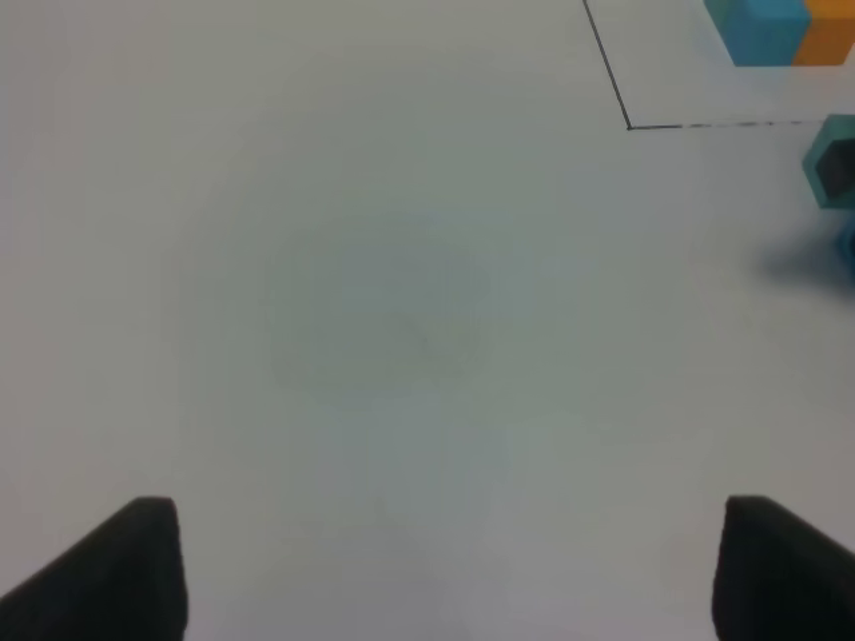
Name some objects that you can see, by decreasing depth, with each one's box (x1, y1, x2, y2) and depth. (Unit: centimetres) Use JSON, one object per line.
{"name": "orange block", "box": [792, 0, 855, 65], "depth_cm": 54.1}
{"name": "blue block", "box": [720, 0, 811, 67], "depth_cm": 53.8}
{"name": "blue block", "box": [836, 223, 855, 276], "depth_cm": 45.2}

